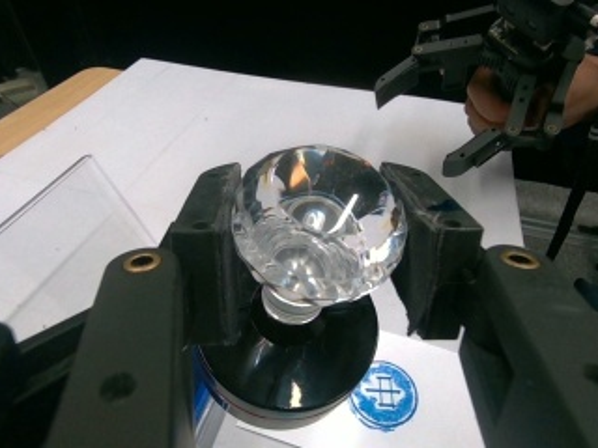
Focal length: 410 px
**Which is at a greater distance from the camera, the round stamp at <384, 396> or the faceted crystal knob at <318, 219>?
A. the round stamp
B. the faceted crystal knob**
A.

